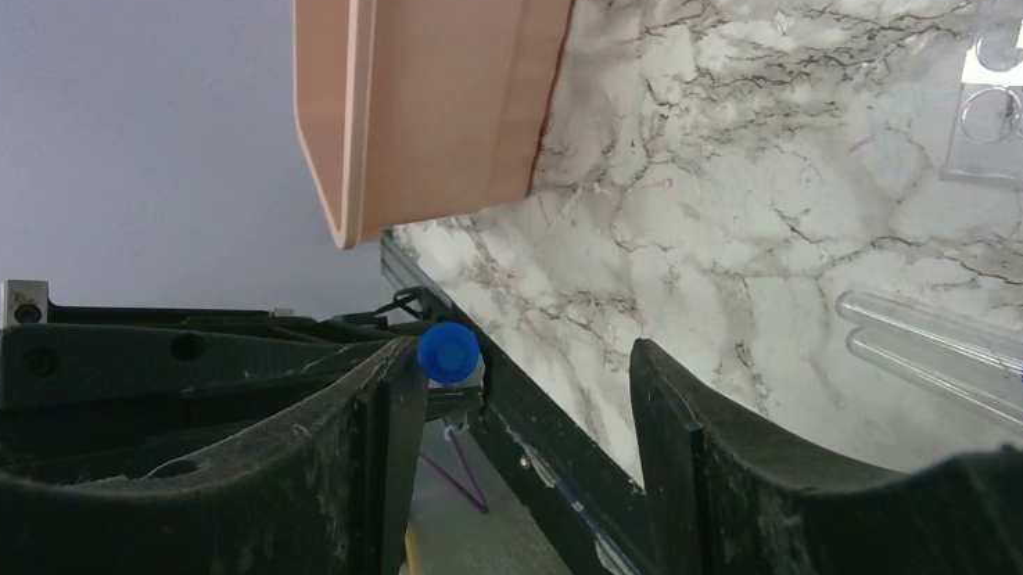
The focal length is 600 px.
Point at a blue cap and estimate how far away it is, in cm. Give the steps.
Position in the image: (448, 347)
Edges: (417, 354), (478, 354)
Span in pixels = 478 - 417 = 61 px
Physical span ≈ 1.3 cm
Distance = focal length · physical span / span in pixels = 600 · 1.3 / 61 = 12.8 cm
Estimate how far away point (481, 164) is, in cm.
42.3
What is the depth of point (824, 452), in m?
0.08
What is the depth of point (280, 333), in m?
0.21
